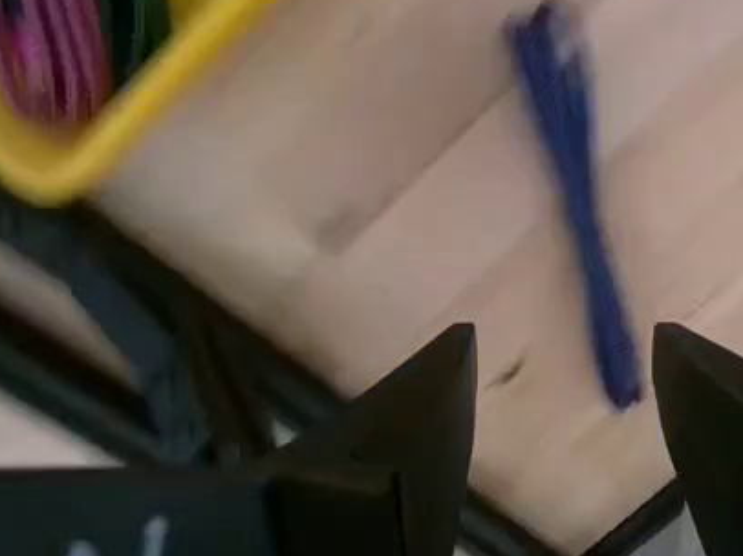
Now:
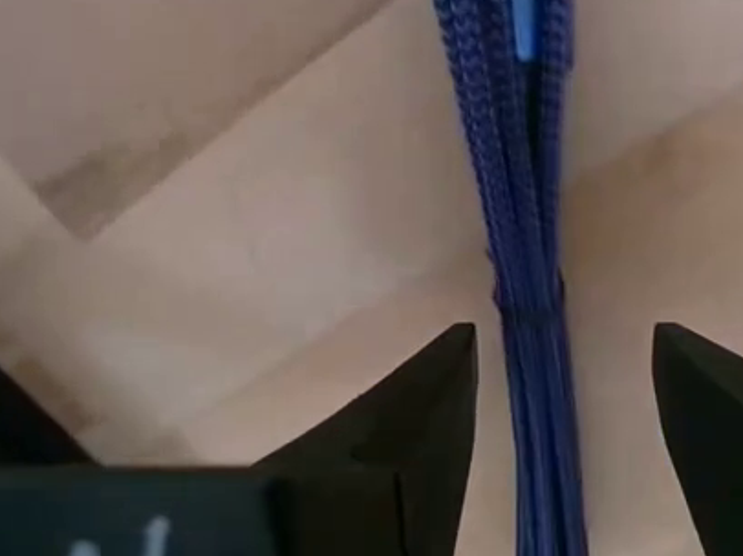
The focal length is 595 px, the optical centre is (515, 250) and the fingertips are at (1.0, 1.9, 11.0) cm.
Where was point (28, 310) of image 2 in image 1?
[304, 306]
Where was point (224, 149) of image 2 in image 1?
[413, 194]
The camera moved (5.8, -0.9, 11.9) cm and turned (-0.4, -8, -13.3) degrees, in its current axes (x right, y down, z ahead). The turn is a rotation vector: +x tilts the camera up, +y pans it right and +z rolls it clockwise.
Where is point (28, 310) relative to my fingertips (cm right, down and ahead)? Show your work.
Match in image 1: (304, 306)
Lens distortion: small
Corrected for the turn = (304, 306) rotated by (0.4, 8, 13.3) degrees = (387, 261)
Parallax in x = 387 - 28 = 359 px
Pixels from centre = 387 - 515 = -128 px
Depth = (focal length · move right - pixels from centre · move ahead) / parallax = (595 · 5.8 - (-128) · 11.9) / 359 = (3451 - (-1523.2)) / 359 = 4974.2 / 359 = 13.9 cm
Right of the camera ≈ -11.6 cm
Down from the camera ≈ 1.4 cm
From the fingertips = (right, down, depth) - fingertips = (-11.6, 1.4, 13.9) - (1.0, 1.9, 11.0) = (-12.6, -0.5, 2.9) cm
Between the fingers? no
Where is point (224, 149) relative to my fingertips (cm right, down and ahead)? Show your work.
Match in image 1: (413, 194)
Lens distortion: small
Corrected for the turn = (413, 194) rotated by (0.4, 8, 13.3) degrees = (512, 178)
Parallax in x = 512 - 224 = 288 px
Pixels from centre = 512 - 515 = -3 px
Depth = (focal length · move right - pixels from centre · move ahead) / parallax = (595 · 5.8 - (-3) · 11.9) / 288 = (3451 - (-35.7)) / 288 = 3486.7 / 288 = 12.1 cm
Right of the camera = (x - centre x) · depth / focal length = (224 - 515) · 12.1 / 595 = -5.9 cm
Down from the camera = (y - centre y) · depth / focal length = (149 - 250) · 12.1 / 595 = -2.1 cm
From the fingertips = (right, down, depth) - fingertips = (-5.9, -2.1, 12.1) - (1.0, 1.9, 11.0) = (-6.9, -4.0, 1.1) cm
Between the fingers? no
